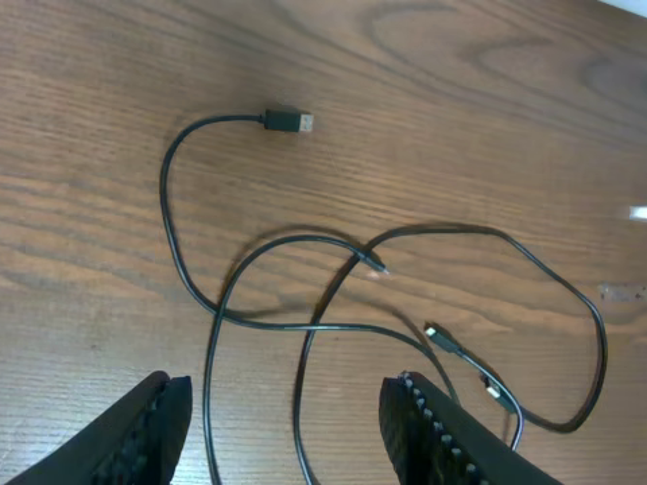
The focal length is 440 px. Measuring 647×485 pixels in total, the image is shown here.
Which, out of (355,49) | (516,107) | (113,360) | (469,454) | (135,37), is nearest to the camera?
(469,454)

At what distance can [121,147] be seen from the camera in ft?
0.950

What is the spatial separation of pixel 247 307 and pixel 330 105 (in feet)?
0.566

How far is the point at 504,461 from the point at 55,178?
0.978 feet

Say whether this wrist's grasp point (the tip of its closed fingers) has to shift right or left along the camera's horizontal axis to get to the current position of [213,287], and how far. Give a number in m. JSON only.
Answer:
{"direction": "left", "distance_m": 0.068}

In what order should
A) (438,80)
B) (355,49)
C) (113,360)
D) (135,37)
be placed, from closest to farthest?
1. (113,360)
2. (135,37)
3. (355,49)
4. (438,80)

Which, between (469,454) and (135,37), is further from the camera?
(135,37)

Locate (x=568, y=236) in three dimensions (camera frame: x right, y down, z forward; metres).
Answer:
(0.225, -0.006, 0.422)

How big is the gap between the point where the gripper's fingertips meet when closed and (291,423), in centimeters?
23.3

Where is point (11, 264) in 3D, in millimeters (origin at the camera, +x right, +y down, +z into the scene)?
(-195, 14, 256)

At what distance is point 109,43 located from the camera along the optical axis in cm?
29.5

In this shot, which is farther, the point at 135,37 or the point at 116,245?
the point at 135,37

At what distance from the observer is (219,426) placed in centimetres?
28.9

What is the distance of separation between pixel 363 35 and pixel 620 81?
0.967 ft

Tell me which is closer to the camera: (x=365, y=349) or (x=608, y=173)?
(x=365, y=349)

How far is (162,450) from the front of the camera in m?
0.087

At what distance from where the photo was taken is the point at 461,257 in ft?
1.236

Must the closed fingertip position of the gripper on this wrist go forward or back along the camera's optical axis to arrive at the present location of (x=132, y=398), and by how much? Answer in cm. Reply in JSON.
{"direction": "back", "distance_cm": 2.0}

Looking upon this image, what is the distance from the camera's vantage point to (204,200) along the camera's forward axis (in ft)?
1.002

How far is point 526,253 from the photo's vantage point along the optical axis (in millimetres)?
401

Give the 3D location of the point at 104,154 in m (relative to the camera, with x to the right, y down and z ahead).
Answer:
(-0.149, -0.060, 0.285)

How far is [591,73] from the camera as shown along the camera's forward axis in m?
0.463

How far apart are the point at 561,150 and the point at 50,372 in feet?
1.525

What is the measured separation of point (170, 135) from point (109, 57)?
0.068 m

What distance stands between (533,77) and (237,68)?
287mm

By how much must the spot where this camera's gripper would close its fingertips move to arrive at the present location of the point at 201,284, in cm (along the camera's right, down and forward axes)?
(-7.6, -0.5, 20.2)

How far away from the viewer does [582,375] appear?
0.406 metres
